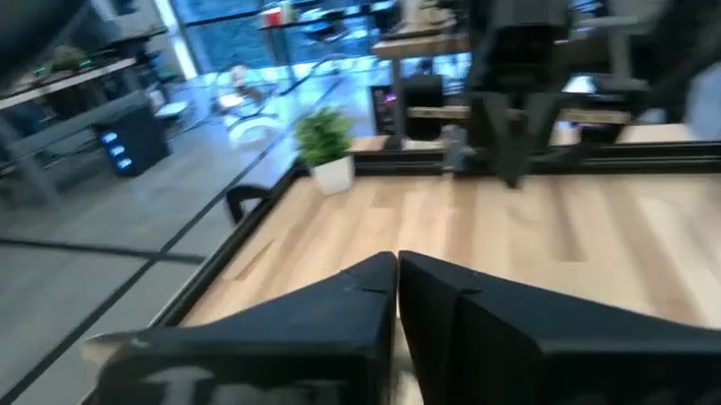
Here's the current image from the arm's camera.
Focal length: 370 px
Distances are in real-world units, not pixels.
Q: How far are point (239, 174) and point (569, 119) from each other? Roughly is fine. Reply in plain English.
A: The distance is about 108in.
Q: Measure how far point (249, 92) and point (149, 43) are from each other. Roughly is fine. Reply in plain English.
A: Around 52in, point to point.
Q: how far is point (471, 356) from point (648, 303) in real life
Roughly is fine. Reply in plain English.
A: My estimate is 17in.
